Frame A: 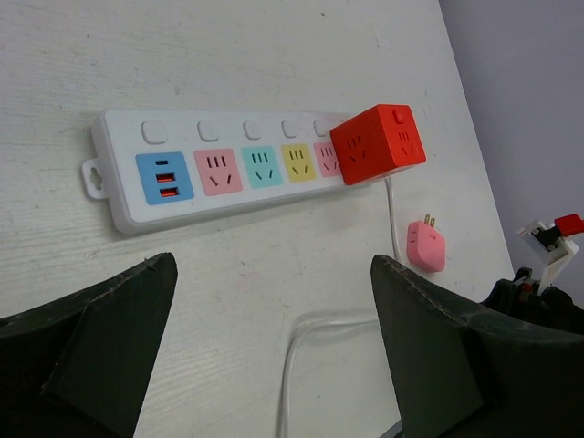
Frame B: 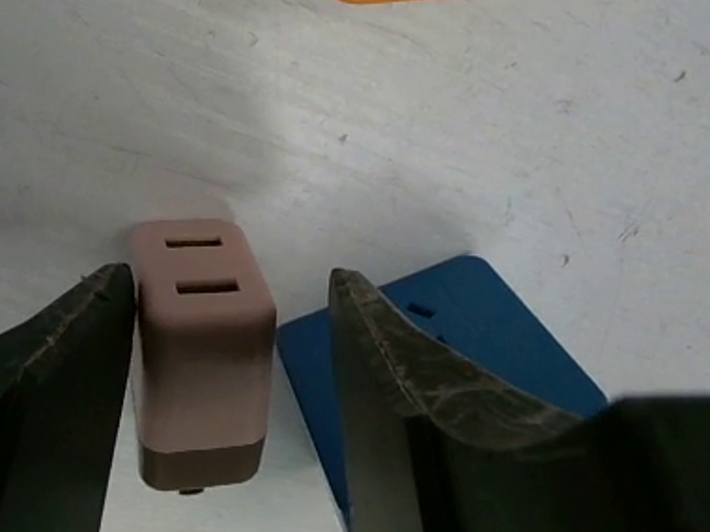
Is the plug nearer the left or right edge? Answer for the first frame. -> right
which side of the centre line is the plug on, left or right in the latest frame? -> left
